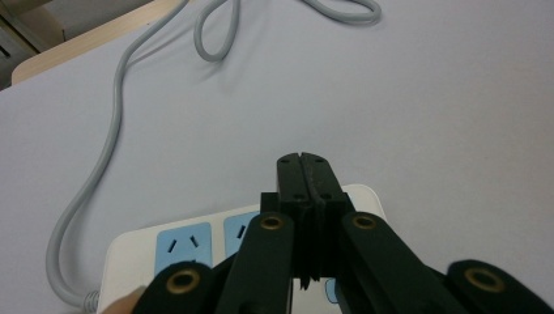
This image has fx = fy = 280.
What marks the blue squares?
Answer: They have dark, slanted slots.
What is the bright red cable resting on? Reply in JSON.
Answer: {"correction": "the cable is grey, not red", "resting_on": "a pale, flat surface"}
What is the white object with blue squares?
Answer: It is a power strip.
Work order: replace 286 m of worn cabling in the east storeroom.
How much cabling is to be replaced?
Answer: 286 m
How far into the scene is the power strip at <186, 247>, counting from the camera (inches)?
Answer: 6.4 in, roughly.
